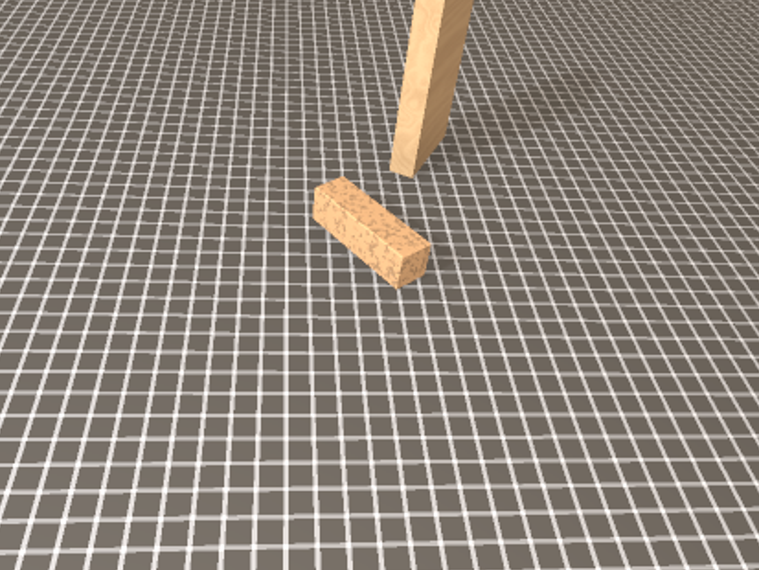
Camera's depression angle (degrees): 43°
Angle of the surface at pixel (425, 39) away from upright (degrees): 0°
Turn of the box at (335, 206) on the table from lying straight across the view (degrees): 48°
